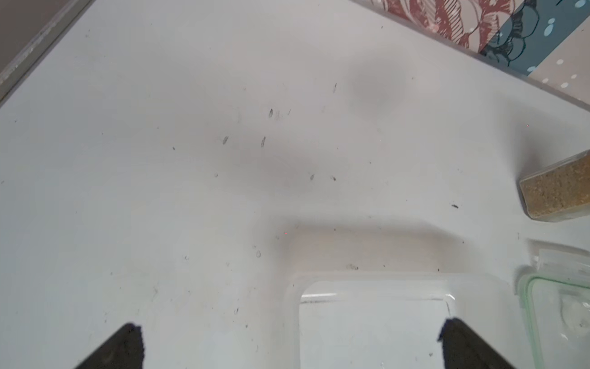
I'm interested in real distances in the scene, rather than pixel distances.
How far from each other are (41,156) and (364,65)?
0.368 metres

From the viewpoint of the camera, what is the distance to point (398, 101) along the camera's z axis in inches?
15.28

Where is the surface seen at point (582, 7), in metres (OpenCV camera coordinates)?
(0.389, -0.225, 0.405)

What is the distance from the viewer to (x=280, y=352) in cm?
27.0

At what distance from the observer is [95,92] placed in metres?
0.305

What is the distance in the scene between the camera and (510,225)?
365 mm

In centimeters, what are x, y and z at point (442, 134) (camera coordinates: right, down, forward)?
(18.7, -6.0, 38.7)

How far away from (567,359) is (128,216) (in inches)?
17.81

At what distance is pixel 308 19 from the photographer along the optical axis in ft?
1.312

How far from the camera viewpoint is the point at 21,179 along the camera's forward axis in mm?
266

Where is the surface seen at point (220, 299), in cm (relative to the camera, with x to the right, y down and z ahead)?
(-6.6, 9.3, 27.2)

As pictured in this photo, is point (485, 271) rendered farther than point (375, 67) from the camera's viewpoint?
No

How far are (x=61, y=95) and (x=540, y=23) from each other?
24.42 inches

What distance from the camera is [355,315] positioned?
294 millimetres

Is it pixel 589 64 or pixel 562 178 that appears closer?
pixel 562 178

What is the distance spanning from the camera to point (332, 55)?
0.389m

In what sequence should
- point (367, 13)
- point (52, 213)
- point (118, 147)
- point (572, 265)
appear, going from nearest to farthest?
1. point (52, 213)
2. point (118, 147)
3. point (572, 265)
4. point (367, 13)

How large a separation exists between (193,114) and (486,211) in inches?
13.77

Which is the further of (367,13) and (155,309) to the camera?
(367,13)

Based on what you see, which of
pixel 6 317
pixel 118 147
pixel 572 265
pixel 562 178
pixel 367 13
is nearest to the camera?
pixel 6 317

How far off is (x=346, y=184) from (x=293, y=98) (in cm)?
11.4

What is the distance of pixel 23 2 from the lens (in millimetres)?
327

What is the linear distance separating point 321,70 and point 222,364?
0.311 meters
